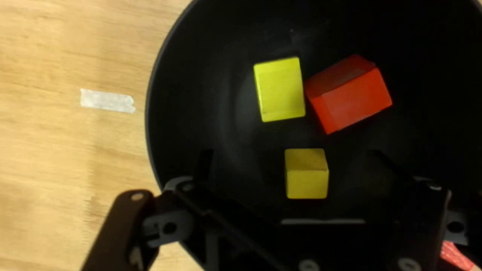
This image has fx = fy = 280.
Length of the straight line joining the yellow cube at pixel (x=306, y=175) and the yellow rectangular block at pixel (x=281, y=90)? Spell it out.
six centimetres

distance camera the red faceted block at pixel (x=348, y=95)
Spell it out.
sixteen centimetres

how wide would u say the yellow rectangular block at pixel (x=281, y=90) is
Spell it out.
three centimetres

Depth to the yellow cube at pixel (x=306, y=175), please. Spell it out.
eighteen centimetres

